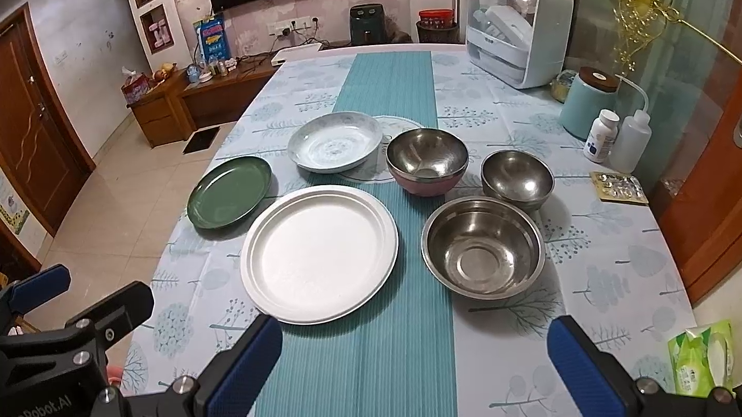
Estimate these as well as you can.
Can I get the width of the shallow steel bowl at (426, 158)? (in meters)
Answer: 0.117
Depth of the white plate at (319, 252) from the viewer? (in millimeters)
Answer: 421
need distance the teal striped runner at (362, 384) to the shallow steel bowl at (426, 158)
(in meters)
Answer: 0.335
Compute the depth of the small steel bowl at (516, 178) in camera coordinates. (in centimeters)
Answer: 46.1
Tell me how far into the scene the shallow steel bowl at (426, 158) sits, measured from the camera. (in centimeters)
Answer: 48.6
